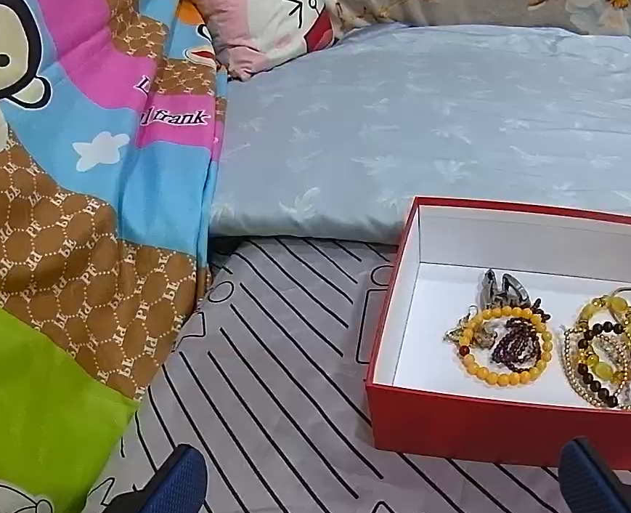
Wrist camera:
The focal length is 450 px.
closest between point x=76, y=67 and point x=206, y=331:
point x=206, y=331
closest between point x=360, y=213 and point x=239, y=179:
point x=360, y=213
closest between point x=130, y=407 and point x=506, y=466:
point x=506, y=466
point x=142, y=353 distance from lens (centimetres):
38.4
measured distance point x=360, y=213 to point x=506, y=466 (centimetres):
23.7
